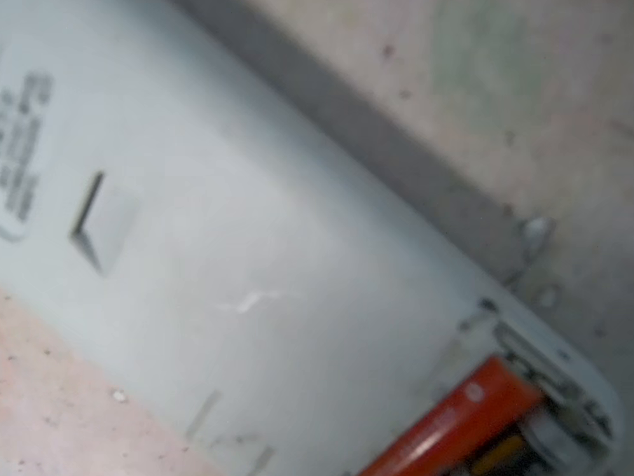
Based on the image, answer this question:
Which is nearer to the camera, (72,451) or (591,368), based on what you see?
(591,368)

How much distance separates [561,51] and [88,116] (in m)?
0.066

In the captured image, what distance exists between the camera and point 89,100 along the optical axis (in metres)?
0.063

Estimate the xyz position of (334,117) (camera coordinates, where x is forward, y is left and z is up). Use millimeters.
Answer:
(70, -3, 17)

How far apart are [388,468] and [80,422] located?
0.251 feet

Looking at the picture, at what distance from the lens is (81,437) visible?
9.9 cm

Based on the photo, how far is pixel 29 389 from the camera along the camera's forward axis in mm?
99

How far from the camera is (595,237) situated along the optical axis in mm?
65

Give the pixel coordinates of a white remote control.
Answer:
(179, 235)

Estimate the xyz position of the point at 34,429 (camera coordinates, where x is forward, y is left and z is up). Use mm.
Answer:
(103, 73, -46)

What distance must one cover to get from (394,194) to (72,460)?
10.1 centimetres

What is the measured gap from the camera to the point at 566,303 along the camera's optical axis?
68mm

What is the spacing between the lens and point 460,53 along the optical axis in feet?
0.212

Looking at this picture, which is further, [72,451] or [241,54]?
[72,451]

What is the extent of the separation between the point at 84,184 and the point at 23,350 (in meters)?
0.057

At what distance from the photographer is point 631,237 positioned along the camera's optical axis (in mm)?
64

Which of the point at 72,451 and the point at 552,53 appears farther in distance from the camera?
the point at 72,451

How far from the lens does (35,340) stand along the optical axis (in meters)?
0.095
